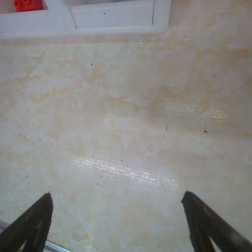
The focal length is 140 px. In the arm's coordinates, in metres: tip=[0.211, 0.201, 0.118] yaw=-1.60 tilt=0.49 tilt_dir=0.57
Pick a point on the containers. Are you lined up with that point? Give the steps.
Containers: at (45, 23)
Where the gripper would land: (137, 153)
Offset right in the image ≈ -0.111 m
Offset up in the image ≈ 0.157 m
Image right, in the arm's axes = (cos(yaw), sin(yaw)) = (cos(-1.60), sin(-1.60)) = (-0.029, -1.000)
Image up, in the arm's axes = (-sin(yaw), cos(yaw)) = (1.000, -0.029)
Move = offset right × image right + offset up × image up = -0.111 × (-0.029, -1.000) + 0.157 × (1.000, -0.029) = (0.160, 0.106) m
Target = tip + move = (0.211, 0.201) + (0.160, 0.106) = (0.371, 0.307) m
Distance to move = √(0.160² + 0.106²) = 0.192 m
Lined up (within 0.02 m)? 0.192 ≥ 0.02, so no
